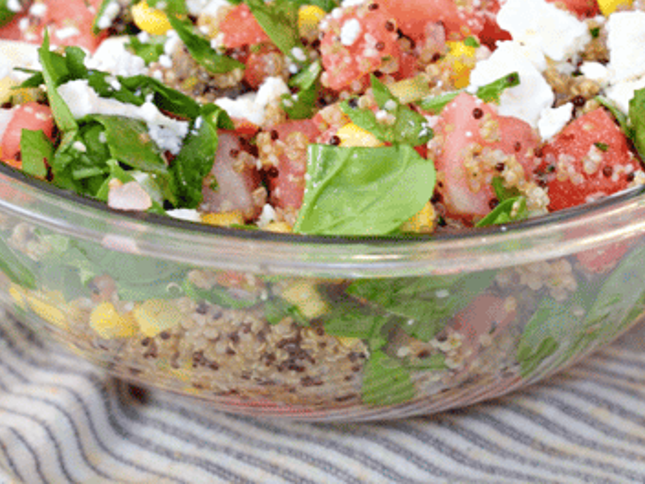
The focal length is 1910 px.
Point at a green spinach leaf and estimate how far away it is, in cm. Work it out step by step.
Location: (363, 189)
Edge pixels: (303, 200), (433, 176)
Size in pixels = √((433 - 303)² + (200 - 176)²) = 132 px
Physical size ≈ 2.9 cm
Distance = focal length × physical size / size in pixels = 1910 × 2.9 / 132 = 42.0 cm
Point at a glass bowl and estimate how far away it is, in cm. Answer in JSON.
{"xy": [281, 279], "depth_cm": 41.1}
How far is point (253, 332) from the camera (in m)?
0.426
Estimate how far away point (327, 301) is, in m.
0.415
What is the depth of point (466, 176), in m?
0.429
